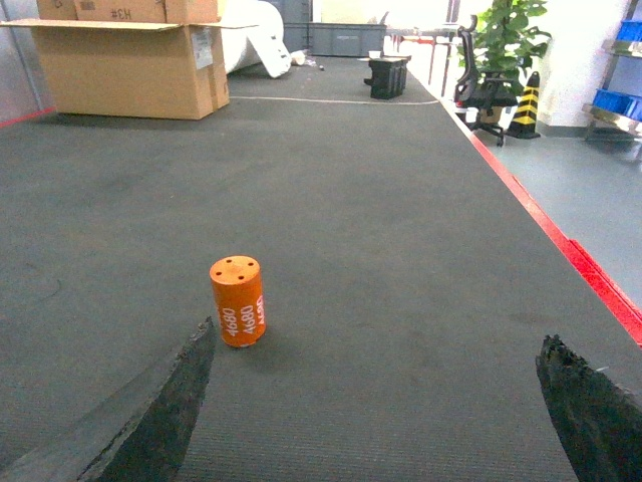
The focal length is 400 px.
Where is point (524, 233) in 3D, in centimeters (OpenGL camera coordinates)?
(30.7, 2.7, -62.4)

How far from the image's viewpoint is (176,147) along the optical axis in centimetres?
96.3

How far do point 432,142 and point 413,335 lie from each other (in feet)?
2.461

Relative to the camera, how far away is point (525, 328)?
1.420 feet

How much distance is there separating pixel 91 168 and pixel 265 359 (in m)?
0.678

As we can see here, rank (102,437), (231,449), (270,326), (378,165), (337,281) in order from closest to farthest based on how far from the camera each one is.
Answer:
(102,437) < (231,449) < (270,326) < (337,281) < (378,165)

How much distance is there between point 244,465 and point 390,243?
0.366 meters

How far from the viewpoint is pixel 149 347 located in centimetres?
39.7

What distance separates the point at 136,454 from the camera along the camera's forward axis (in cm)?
6.8

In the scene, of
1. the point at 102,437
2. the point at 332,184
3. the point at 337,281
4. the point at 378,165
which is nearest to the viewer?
the point at 102,437

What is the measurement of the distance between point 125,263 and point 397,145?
72.4 centimetres

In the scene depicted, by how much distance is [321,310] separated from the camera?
0.449 metres

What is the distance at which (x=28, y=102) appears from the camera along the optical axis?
1251 millimetres

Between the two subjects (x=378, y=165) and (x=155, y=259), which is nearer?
(x=155, y=259)

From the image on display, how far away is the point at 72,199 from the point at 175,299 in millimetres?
388

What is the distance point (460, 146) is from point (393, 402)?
0.832 m

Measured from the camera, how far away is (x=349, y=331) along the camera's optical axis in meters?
0.421

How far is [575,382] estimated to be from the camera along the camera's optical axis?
8.7 centimetres

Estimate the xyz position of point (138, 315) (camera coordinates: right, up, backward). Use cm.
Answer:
(-20.5, -7.1, -43.6)

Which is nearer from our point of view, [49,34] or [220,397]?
[220,397]

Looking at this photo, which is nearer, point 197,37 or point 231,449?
point 231,449

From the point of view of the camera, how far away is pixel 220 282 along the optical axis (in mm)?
358

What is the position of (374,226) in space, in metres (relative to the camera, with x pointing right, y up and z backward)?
(0.074, 0.038, -0.630)
